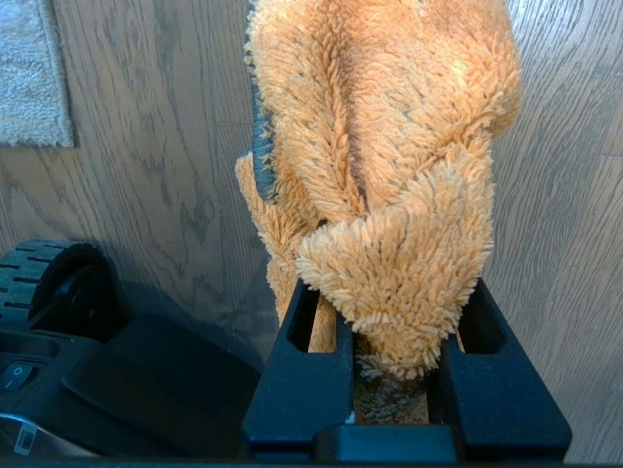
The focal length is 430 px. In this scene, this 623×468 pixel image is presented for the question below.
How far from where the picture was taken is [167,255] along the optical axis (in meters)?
0.525

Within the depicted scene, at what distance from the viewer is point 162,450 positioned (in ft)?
1.134

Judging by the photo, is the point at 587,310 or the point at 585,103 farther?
the point at 587,310

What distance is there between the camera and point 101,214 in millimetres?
508

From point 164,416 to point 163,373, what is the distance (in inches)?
3.40

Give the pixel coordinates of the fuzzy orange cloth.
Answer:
(385,115)

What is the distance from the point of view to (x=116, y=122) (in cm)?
45.2

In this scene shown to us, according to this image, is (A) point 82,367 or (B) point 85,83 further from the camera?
(B) point 85,83

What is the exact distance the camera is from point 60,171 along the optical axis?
487 mm

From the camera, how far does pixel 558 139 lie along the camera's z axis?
0.401 m

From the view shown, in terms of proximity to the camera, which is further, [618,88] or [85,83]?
[85,83]

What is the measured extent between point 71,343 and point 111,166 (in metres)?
0.205

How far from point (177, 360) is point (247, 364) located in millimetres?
97

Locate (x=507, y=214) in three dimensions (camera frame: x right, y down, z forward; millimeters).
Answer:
(214, -23, 443)

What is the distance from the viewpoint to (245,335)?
1.861ft

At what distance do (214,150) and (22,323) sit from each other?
24.4 cm

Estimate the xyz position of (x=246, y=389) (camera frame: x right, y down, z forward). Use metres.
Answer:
(-0.076, 0.179, 0.493)

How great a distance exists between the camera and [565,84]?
376 mm
